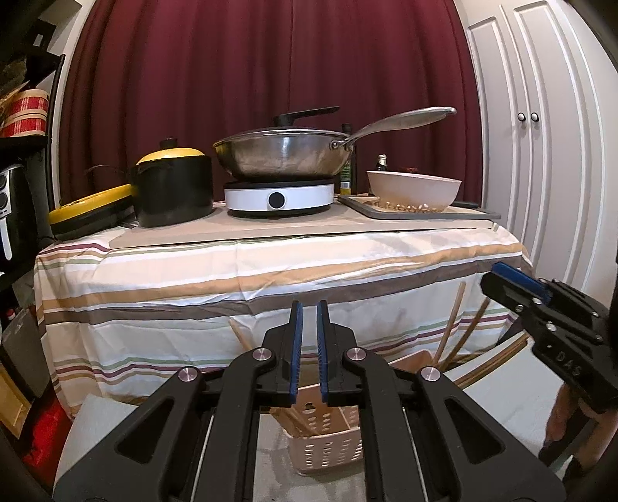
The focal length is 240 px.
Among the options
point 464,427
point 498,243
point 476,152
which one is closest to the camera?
point 464,427

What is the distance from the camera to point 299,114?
49.7cm

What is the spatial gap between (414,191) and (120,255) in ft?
1.943

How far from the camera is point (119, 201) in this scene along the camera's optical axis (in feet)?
1.486

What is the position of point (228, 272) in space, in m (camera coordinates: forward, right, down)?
(0.350, -0.124, 0.035)

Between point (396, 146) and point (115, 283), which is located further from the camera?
point (396, 146)

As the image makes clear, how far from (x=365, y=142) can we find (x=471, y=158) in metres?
0.436

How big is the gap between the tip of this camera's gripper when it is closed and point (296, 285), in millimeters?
225

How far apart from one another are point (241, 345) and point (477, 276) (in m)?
0.484

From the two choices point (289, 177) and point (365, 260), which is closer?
point (365, 260)

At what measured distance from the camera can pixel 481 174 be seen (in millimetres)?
767

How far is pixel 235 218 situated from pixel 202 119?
0.520 meters

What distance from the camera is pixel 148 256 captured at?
35.5 cm

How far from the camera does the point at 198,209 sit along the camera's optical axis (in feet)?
1.677

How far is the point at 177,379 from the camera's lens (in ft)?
0.198

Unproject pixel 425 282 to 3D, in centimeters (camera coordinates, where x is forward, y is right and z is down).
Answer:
(38.7, 20.7, 5.9)

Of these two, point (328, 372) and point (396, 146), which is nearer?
point (328, 372)

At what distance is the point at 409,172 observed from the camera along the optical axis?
29.38 inches

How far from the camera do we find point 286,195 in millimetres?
435

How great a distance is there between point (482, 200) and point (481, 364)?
33.09 inches

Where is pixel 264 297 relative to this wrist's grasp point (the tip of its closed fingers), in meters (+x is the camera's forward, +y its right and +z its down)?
(0.219, -0.068, 0.036)

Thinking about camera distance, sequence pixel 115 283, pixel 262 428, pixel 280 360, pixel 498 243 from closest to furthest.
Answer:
1. pixel 280 360
2. pixel 262 428
3. pixel 115 283
4. pixel 498 243

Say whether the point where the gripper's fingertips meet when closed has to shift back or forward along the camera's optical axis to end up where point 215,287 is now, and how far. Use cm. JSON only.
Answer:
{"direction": "forward", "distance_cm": 20.8}

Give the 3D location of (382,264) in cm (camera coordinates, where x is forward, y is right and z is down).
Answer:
(37.3, 11.7, 2.4)

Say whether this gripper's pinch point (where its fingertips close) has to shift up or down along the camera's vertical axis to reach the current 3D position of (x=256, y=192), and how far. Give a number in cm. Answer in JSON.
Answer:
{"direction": "up", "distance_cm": 14.3}

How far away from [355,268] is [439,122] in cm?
81.2

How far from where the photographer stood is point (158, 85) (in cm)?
59.6
